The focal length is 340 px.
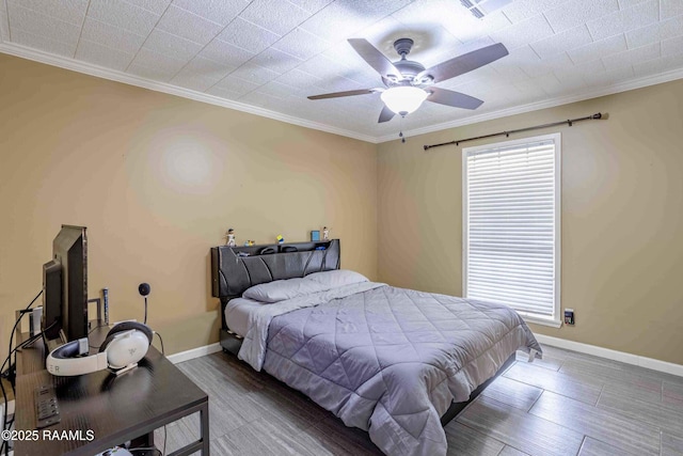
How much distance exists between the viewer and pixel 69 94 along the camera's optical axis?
262 centimetres

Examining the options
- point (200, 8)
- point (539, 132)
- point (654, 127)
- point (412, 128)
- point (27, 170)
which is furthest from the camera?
point (412, 128)

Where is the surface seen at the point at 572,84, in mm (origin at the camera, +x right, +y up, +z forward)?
(2125, 1315, 3121)

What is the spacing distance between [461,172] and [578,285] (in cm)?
175

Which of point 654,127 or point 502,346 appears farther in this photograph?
point 654,127

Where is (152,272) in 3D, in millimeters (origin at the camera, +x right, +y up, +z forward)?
(-1702, -403, 3049)

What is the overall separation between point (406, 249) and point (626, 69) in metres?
2.96

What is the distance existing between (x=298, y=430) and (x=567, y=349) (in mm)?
2885

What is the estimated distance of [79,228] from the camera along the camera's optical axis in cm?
129

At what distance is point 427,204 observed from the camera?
15.0 feet

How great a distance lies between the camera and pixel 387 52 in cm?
247

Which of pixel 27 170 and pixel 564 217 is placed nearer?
pixel 27 170

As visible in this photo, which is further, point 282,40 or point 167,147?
point 167,147

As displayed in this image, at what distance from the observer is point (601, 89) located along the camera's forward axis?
125 inches

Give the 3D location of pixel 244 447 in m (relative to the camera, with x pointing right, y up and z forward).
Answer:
(-0.58, -1.32, 2.04)

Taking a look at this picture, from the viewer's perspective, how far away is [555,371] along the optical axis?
3014mm

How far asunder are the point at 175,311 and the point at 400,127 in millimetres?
3467

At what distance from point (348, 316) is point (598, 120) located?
304 cm

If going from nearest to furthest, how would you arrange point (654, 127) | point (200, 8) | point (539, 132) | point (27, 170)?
point (200, 8)
point (27, 170)
point (654, 127)
point (539, 132)

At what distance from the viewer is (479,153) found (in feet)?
13.4

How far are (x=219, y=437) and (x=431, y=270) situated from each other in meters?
3.21

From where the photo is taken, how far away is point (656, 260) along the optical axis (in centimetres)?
301

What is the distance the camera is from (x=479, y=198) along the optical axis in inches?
161
